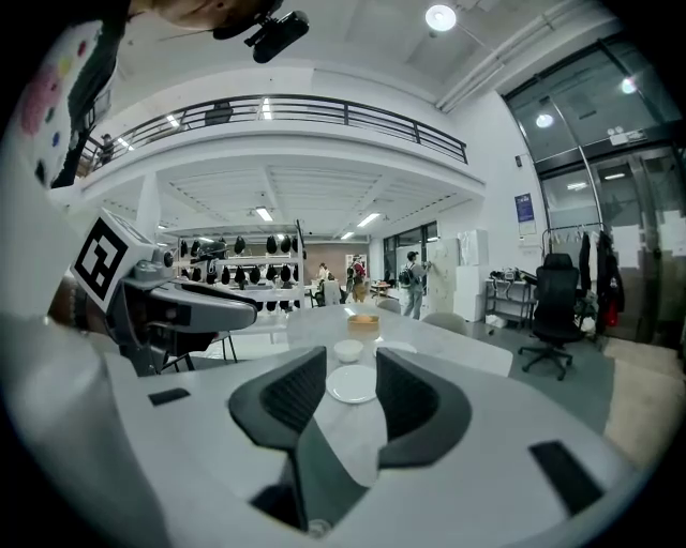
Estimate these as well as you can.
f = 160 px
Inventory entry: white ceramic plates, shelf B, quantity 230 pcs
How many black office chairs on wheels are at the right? There is one black office chair on wheels at the right.
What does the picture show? A gripper's view of a white table with dishes in a large, bright workspace that has shelves, an office chair and a few people in the background.
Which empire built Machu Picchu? Machu Picchu was built by the Inca Empire.
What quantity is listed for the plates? The listed quantity is 230 pcs.
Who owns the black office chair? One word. Unknown
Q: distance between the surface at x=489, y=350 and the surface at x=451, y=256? 2.90 meters
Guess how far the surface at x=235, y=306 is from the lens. 0.13 meters
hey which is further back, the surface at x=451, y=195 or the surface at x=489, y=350 The surface at x=451, y=195
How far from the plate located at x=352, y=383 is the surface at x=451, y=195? 4.05 meters
